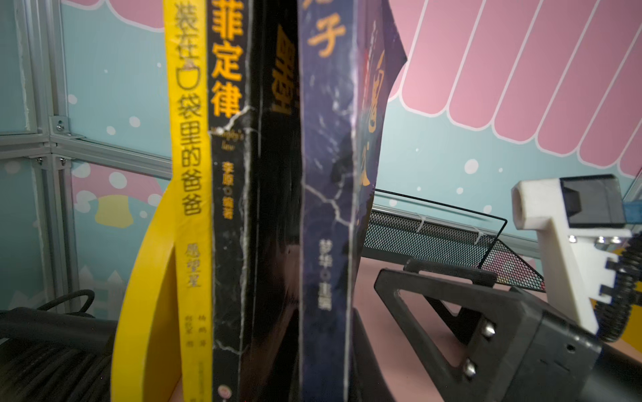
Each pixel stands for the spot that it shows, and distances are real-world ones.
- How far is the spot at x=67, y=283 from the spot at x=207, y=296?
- My estimate is 65.1 centimeters.
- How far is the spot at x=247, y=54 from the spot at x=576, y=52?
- My estimate is 68.3 centimeters.
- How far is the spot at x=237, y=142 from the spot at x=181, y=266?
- My estimate is 5.1 centimeters.
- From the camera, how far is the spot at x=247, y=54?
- I'd estimate 6.4 centimeters.
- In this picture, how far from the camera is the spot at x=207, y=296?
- Somewhere near 8.7 centimeters.
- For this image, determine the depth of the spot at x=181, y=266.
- It's about 8.5 centimeters away.
